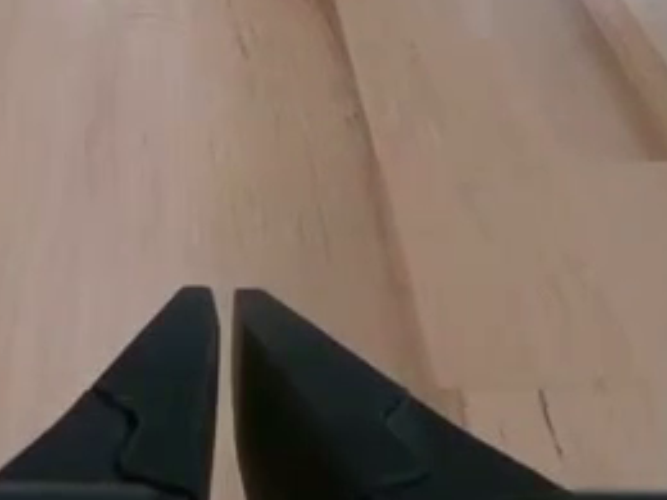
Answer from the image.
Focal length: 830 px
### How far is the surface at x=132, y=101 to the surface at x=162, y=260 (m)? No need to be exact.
0.05 m

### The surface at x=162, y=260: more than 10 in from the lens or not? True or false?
False

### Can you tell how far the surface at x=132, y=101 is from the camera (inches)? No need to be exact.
8 in

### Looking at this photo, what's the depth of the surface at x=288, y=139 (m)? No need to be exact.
0.22 m

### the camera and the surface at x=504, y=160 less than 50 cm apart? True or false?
True

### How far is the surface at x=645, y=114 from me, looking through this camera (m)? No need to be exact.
0.25 m

